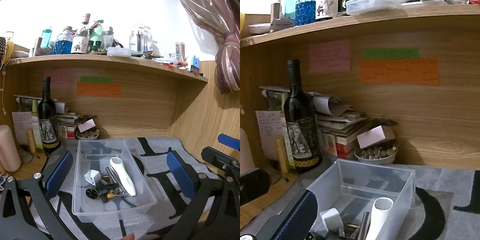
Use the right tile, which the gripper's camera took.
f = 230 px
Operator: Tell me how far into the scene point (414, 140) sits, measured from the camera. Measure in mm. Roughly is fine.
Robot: About 576 millimetres from the camera.
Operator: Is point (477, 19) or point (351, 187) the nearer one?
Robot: Point (477, 19).
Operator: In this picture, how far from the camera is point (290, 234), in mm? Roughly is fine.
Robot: It's 85 millimetres away.
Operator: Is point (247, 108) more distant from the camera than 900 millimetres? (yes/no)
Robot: No
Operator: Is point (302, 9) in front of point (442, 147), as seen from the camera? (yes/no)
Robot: Yes
